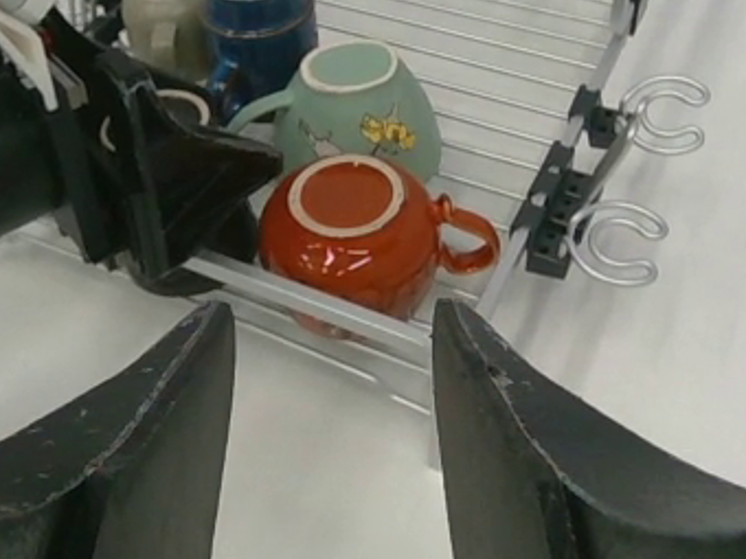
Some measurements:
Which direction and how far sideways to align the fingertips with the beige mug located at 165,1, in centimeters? 10.4 centimeters to the left.
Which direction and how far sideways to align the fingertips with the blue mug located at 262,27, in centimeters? 4.3 centimeters to the left.
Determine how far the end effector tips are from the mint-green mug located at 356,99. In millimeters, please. 281 millimeters.
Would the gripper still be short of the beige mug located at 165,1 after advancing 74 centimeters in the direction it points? No.
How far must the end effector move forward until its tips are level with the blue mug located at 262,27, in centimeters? 28.0 centimeters.
